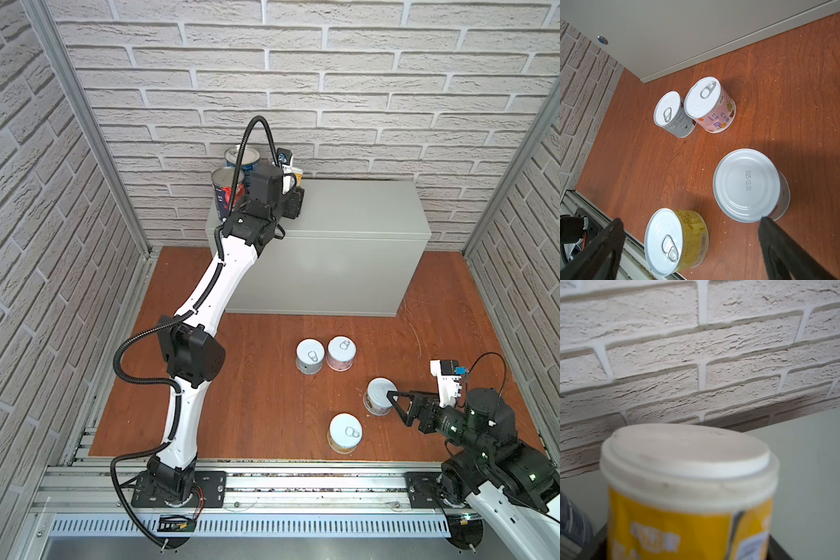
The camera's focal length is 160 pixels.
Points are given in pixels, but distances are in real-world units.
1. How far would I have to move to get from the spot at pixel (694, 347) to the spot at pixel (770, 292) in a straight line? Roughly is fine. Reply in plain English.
Roughly 12 centimetres in a straight line.
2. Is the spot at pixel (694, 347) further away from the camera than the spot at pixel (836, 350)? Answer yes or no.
no
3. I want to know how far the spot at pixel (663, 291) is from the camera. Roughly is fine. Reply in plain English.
Maybe 18 centimetres.
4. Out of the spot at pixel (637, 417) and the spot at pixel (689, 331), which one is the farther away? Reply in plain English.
The spot at pixel (637, 417) sits farther back.
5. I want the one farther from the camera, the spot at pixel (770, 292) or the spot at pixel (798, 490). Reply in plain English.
It's the spot at pixel (770, 292).
